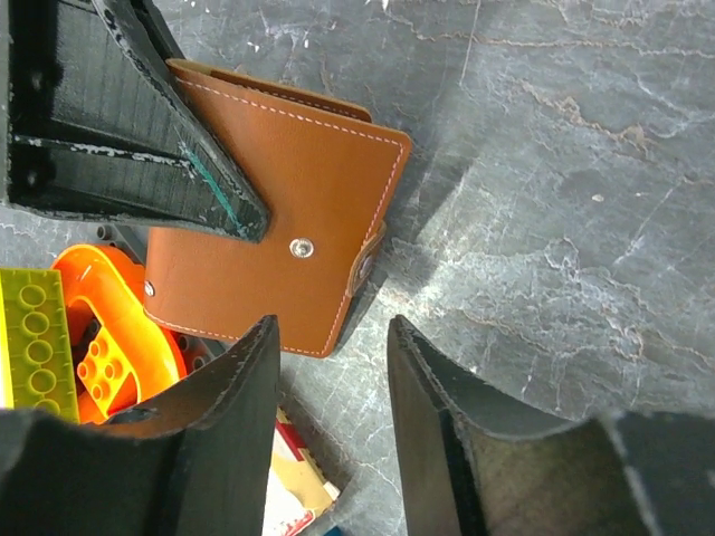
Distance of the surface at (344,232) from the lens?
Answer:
Close to 177 millimetres.
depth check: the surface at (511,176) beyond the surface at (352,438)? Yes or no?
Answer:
No
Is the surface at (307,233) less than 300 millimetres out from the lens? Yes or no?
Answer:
Yes
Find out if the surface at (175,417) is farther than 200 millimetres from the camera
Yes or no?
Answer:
No
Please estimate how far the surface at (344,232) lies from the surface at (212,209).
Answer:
They're about 47 millimetres apart.
